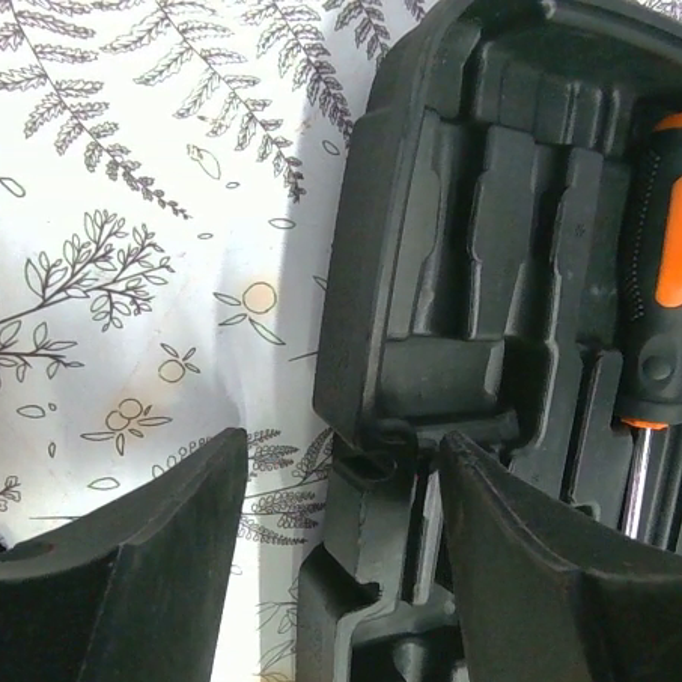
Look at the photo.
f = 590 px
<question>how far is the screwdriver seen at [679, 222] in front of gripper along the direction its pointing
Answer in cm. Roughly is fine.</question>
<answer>~6 centimeters.</answer>
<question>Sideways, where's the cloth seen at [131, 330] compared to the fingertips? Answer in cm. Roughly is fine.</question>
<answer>Left 5 centimeters.</answer>
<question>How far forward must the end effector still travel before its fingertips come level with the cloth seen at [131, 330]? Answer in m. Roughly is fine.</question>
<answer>~0.01 meters.</answer>
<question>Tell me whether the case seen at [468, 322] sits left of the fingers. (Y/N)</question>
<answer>N.</answer>
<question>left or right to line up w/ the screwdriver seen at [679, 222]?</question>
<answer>Right.</answer>
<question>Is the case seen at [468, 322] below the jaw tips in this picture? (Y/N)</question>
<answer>N.</answer>
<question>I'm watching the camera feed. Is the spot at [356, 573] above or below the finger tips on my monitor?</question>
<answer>Below.</answer>
